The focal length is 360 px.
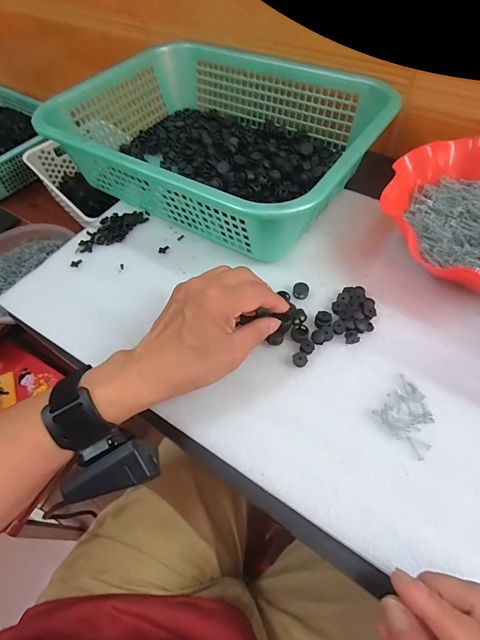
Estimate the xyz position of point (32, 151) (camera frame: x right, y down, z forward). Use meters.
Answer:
(-0.458, -0.372, 0.788)

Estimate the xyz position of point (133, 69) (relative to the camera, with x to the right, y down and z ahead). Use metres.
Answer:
(-0.160, -0.377, 0.536)

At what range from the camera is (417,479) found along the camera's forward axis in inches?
11.08

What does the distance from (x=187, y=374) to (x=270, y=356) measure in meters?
0.10

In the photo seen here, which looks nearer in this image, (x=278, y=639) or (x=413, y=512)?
(x=413, y=512)

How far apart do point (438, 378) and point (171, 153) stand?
45.4 centimetres

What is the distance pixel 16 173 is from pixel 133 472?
0.87 m

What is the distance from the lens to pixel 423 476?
28.2cm

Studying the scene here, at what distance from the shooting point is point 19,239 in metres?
0.76

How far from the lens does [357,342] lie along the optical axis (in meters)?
0.35

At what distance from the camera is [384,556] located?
0.26 m

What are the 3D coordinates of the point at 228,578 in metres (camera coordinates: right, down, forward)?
(-0.013, 0.288, 0.398)

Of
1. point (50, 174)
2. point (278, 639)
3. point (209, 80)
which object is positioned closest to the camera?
point (278, 639)

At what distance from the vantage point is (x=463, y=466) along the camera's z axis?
11.07 inches

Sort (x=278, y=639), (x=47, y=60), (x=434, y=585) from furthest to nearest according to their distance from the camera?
(x=47, y=60) → (x=278, y=639) → (x=434, y=585)

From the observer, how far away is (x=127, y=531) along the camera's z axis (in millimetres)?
380

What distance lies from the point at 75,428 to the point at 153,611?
217mm

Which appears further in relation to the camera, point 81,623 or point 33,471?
point 81,623

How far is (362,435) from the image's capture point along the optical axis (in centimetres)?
30.5

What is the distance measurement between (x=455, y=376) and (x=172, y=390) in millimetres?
255

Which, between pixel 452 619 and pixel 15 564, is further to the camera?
pixel 15 564

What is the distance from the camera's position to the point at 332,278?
1.316 ft

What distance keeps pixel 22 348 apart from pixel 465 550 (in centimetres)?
77.6
